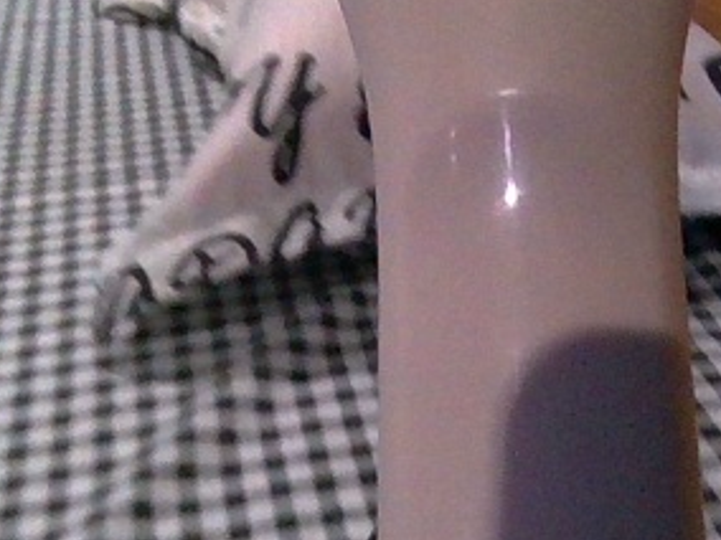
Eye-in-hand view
The estimated depth of point (173, 472) from the camera is 48 cm.
The distance from the camera to point (572, 295) is 7 cm.
The z-distance from the camera to point (191, 59) is 93 cm.
A string stretched from point (608, 92) to point (173, 472) would measure 43 cm.
The segment joining point (328, 315) and point (173, 8) has a length of 49 cm.
